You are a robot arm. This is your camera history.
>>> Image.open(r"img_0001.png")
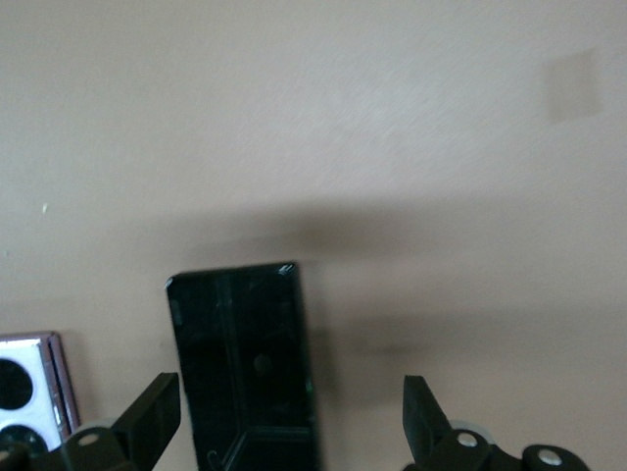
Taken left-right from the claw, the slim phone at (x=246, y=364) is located three centimetres to the left.
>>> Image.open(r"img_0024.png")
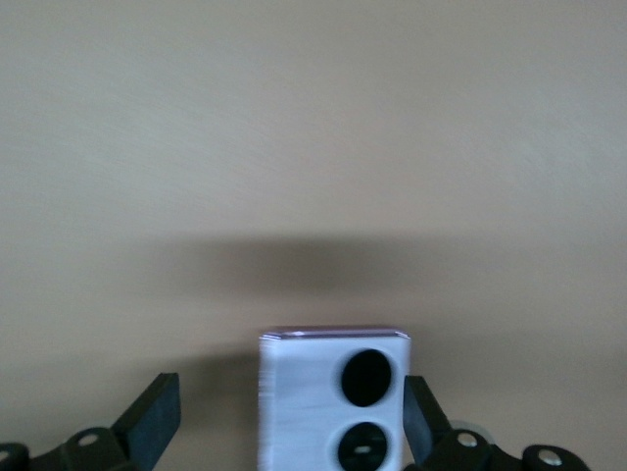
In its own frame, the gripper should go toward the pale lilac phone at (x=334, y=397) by two centimetres to the right and two centimetres down.
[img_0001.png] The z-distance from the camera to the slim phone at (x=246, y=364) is twenty centimetres.
